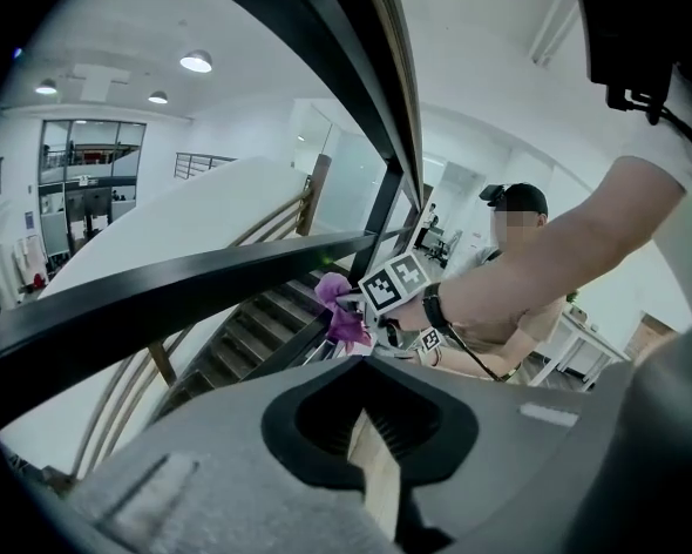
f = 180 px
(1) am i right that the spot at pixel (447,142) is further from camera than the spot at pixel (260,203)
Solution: Yes
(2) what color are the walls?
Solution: white
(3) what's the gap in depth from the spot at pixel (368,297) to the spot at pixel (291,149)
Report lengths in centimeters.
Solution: 232 cm, approximately.
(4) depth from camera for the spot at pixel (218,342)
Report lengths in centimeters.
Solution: 167 cm or so.
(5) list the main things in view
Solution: staircase, railing, person in a cap, marker tags, purple cloth, ceiling lights, glass doors, white table
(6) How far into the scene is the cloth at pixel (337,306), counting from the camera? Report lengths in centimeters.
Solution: Roughly 39 cm.
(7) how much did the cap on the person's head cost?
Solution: can't tell from a photo
